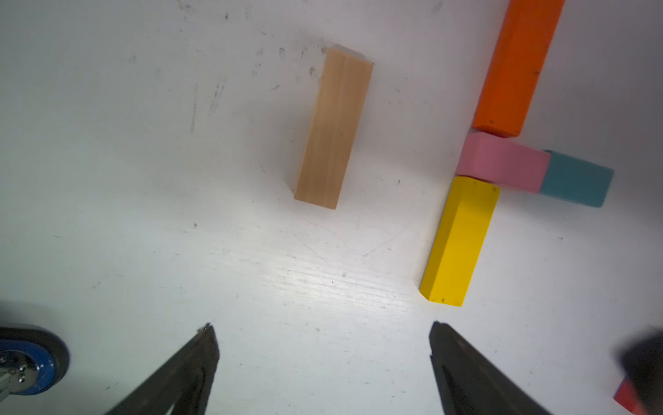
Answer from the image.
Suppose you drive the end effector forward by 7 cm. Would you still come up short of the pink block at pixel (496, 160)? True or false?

true

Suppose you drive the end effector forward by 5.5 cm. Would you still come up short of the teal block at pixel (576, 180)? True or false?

true

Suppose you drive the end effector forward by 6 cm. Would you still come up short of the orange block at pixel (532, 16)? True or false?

true

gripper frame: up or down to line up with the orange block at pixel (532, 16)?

up

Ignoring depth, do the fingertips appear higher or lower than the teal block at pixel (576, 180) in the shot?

lower

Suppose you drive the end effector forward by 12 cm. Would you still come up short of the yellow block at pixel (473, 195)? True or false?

false

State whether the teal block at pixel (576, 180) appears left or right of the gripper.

right

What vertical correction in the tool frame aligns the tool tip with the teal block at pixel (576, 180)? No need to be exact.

0.03 m up

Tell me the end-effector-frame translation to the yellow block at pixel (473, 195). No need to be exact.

0.10 m right, 0.02 m up, 0.08 m forward

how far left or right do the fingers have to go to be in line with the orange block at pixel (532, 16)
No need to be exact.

0.13 m right

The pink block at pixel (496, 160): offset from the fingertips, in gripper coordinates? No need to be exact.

0.11 m right, 0.04 m up, 0.09 m forward

